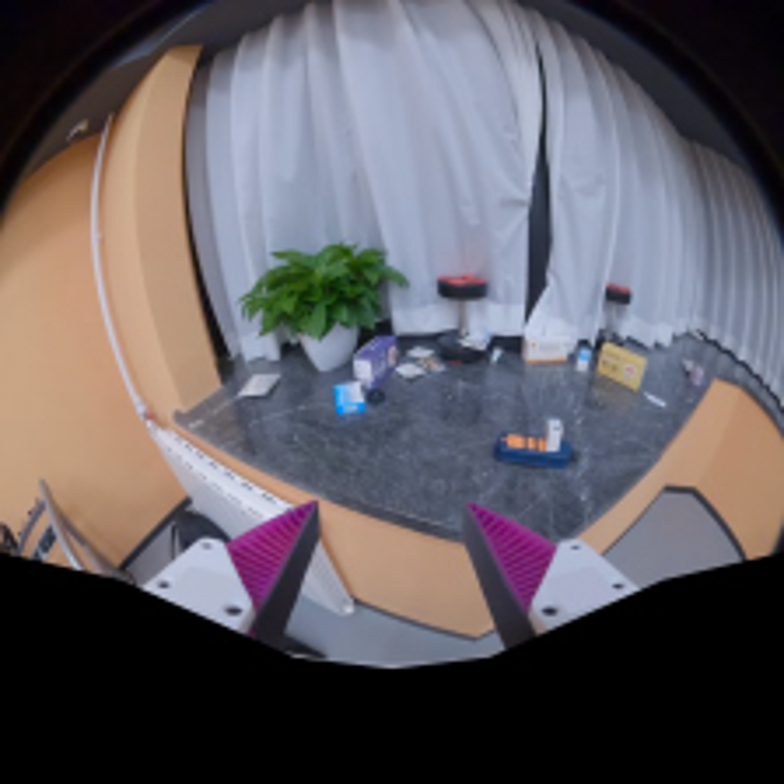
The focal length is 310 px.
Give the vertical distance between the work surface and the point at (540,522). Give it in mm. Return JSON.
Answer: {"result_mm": 0}
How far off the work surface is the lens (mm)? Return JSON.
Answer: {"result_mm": 465}
